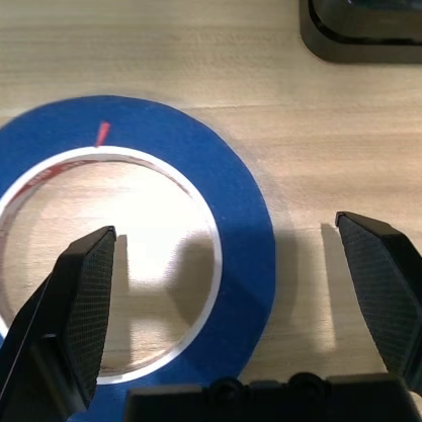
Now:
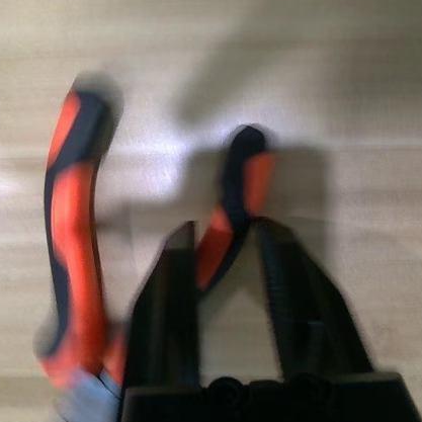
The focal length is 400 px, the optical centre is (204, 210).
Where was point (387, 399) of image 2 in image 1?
on the gripper
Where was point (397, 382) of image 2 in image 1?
on the gripper
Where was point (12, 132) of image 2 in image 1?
out of view
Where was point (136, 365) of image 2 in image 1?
on the gripper
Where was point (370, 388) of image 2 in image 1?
on the gripper
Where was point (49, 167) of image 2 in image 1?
out of view
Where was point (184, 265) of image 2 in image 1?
on the gripper
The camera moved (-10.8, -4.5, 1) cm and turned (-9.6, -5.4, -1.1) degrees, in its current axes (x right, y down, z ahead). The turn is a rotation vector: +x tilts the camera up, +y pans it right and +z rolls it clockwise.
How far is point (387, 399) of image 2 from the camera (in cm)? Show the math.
Match in image 1: it moves with the camera, so can't triangulate
Depth ≈ 6.5 cm
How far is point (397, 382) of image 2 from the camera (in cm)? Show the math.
Match in image 1: it moves with the camera, so can't triangulate
Depth ≈ 6.9 cm
